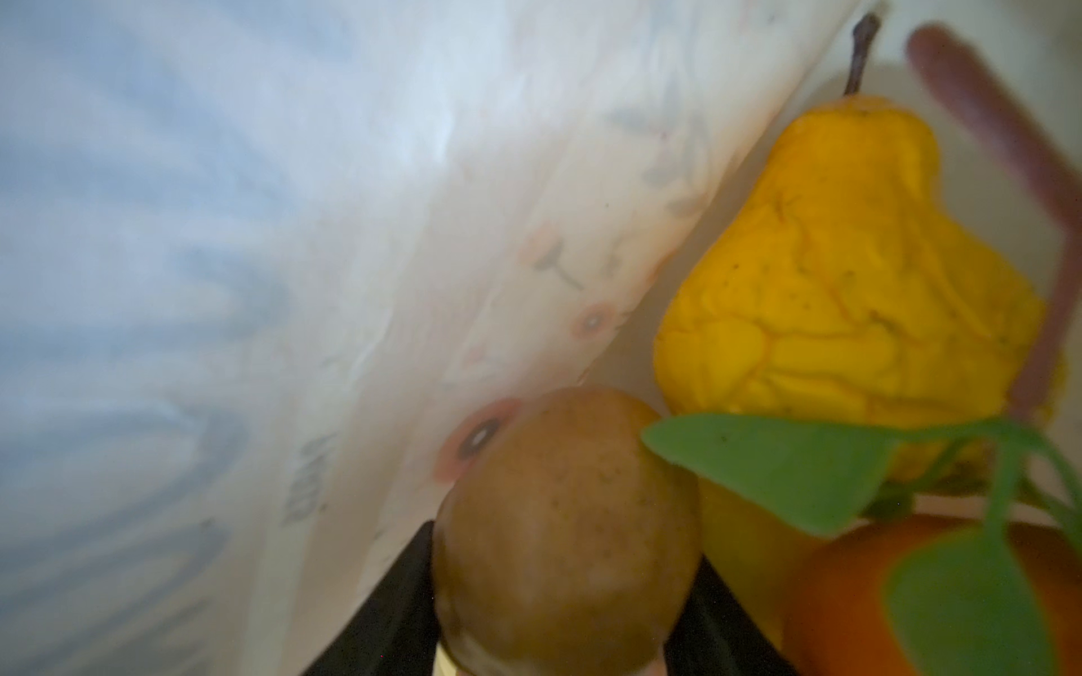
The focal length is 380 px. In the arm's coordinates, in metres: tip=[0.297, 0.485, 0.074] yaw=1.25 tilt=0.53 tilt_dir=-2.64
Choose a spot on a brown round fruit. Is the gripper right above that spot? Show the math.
Brown round fruit: pixel (562, 503)
Spot straight below the gripper: (542, 542)
Error right in the picture ≈ 0.013 m
Error up in the picture ≈ 0.024 m
Picture right, in the arm's axes = (cos(yaw), sin(yaw)) = (cos(1.25), sin(1.25)) = (0.315, 0.949)
Picture up, in the arm's axes = (-sin(yaw), cos(yaw)) = (-0.949, 0.315)
Move = error right · picture right + error up · picture up = 0.013 · (0.315, 0.949) + 0.024 · (-0.949, 0.315) = (-0.019, 0.020) m
Goal = tip + move = (0.297, 0.485) + (-0.019, 0.020) = (0.278, 0.505) m
Distance to move = √((-0.019)² + 0.020²) = 0.028 m
Lined up (within 0.02 m)? 0.028 ≥ 0.02, so no
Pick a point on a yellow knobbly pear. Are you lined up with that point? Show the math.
Yellow knobbly pear: pixel (848, 280)
Spot straight below the gripper: (542, 542)
Error right in the picture ≈ 0.059 m
Error up in the picture ≈ 0.061 m
Picture right, in the arm's axes = (cos(yaw), sin(yaw)) = (cos(1.25), sin(1.25)) = (0.315, 0.949)
Picture up, in the arm's axes = (-sin(yaw), cos(yaw)) = (-0.949, 0.315)
Move = error right · picture right + error up · picture up = 0.059 · (0.315, 0.949) + 0.061 · (-0.949, 0.315) = (-0.039, 0.075) m
Goal = tip + move = (0.297, 0.485) + (-0.039, 0.075) = (0.258, 0.560) m
Distance to move = √((-0.039)² + 0.075²) = 0.085 m
Lined up (within 0.02 m)? 0.085 ≥ 0.02, so no
